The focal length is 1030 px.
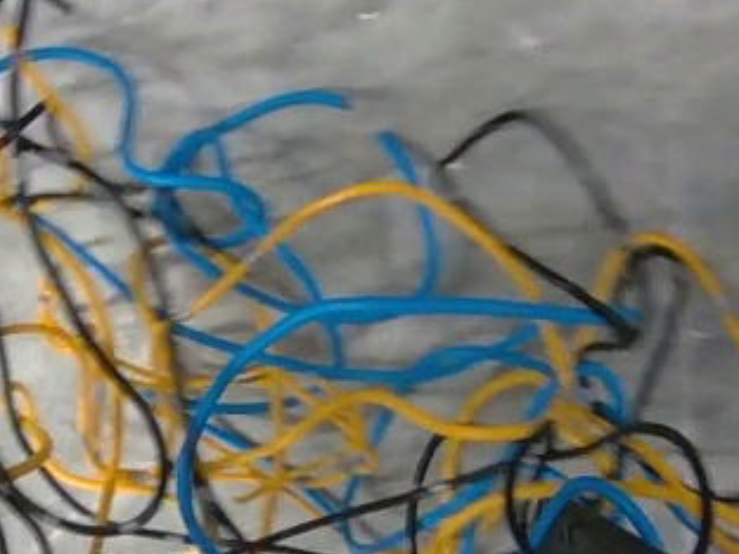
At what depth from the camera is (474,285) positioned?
172 mm

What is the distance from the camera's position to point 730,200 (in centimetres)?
15.9

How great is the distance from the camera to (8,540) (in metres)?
0.22

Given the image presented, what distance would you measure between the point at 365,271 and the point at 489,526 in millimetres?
52

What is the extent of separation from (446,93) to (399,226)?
0.02 m

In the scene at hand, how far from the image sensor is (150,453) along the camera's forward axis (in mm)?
200

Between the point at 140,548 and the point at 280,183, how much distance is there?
0.09 m

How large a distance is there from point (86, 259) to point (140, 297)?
0.01 metres

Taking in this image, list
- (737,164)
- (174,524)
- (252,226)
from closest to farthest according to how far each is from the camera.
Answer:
(737,164)
(252,226)
(174,524)

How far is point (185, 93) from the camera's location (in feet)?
0.56

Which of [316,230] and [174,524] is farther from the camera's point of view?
[174,524]

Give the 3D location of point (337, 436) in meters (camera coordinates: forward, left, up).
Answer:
(0.188, 0.006, -0.030)

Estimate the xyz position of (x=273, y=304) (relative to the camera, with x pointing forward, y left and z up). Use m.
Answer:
(0.181, 0.017, -0.005)

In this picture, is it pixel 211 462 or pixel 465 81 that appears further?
pixel 211 462

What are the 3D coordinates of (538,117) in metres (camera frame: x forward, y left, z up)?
(0.161, -0.025, 0.024)

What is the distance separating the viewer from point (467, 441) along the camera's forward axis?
7.16 inches

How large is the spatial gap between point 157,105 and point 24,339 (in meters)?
0.06

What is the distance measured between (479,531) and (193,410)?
5.8cm

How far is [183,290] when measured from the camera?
7.29 inches

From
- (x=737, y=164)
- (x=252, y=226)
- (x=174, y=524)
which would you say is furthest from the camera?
(x=174, y=524)

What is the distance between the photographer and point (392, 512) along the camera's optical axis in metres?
0.19

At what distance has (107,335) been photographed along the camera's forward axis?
193mm

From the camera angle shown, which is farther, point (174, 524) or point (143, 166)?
point (174, 524)
